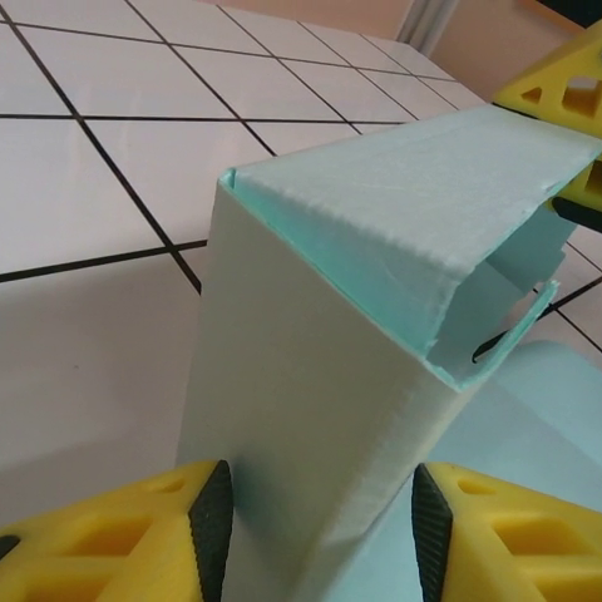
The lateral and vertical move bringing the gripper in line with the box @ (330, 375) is 0.1 centimetres right and 3.3 centimetres up.
